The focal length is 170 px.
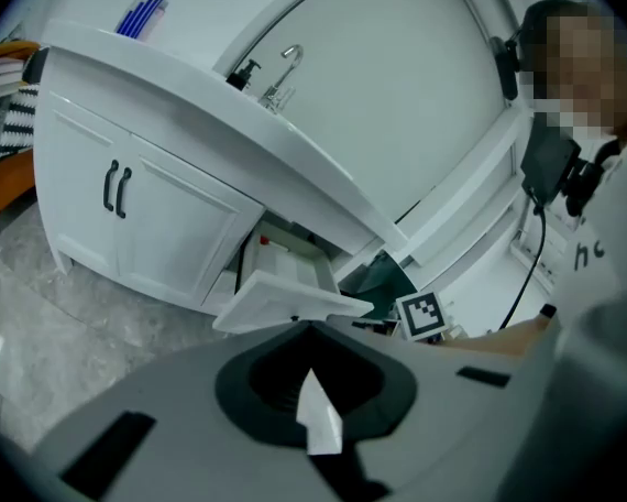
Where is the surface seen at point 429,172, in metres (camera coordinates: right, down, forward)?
(0.896, -0.593, 1.044)

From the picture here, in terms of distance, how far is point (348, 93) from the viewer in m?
0.620

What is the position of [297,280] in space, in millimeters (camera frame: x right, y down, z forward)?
(-44, 82, 459)

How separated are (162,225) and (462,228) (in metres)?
2.532

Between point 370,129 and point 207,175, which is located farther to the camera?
point 370,129

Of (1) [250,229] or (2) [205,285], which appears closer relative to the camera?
(1) [250,229]

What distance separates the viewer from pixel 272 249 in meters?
0.459

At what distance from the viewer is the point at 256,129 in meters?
0.184

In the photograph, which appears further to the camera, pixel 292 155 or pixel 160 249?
pixel 160 249

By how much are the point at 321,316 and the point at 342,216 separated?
22.5cm

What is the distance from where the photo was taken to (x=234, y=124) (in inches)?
6.82

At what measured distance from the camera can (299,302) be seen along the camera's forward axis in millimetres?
273

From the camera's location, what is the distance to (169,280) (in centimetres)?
38.7

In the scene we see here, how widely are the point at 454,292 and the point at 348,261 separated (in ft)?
10.806

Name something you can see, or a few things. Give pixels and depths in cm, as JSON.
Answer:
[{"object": "drawer", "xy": [290, 304], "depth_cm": 27.4}]

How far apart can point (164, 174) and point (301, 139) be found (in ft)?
0.813

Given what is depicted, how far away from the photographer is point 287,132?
0.196m

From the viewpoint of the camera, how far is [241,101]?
0.508 feet
